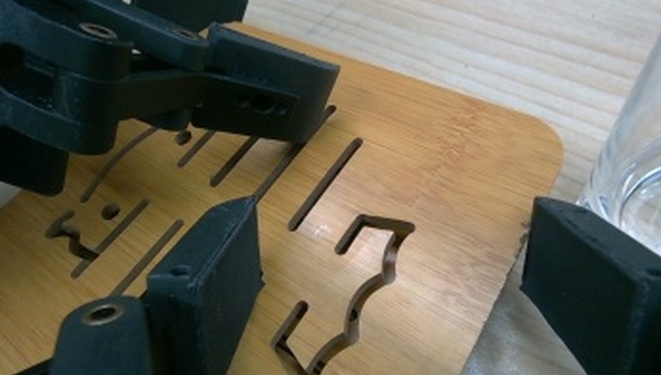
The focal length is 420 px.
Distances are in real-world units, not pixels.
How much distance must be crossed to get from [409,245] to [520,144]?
0.037 metres

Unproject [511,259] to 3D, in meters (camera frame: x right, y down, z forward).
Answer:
(0.037, 0.014, 0.081)

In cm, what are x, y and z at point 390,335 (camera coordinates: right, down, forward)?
(1.2, 2.8, 7.9)

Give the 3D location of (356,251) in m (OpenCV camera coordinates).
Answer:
(0.006, 0.014, 0.090)

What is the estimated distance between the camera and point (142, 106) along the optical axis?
78 millimetres

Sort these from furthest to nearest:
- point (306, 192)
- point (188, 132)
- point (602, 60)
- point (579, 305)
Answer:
point (602, 60) → point (188, 132) → point (306, 192) → point (579, 305)

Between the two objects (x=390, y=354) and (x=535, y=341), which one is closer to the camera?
(x=390, y=354)

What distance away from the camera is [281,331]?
8.4 centimetres

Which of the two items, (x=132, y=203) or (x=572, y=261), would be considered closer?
(x=572, y=261)

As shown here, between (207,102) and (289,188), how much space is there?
27 mm

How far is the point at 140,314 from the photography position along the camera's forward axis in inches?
2.38

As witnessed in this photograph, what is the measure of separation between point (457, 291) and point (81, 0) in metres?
0.091

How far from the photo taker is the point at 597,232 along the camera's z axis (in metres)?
0.071

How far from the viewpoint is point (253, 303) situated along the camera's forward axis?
0.282ft

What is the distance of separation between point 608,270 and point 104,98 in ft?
0.284

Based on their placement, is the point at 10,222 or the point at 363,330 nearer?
the point at 363,330

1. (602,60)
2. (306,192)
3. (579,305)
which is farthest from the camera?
(602,60)

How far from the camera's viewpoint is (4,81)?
73mm

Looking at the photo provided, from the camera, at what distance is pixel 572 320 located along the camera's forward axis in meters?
0.073

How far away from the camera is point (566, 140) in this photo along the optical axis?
0.446ft

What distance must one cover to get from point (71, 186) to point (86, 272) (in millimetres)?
31

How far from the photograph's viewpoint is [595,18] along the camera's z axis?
168 millimetres

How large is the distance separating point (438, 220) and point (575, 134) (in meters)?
0.081
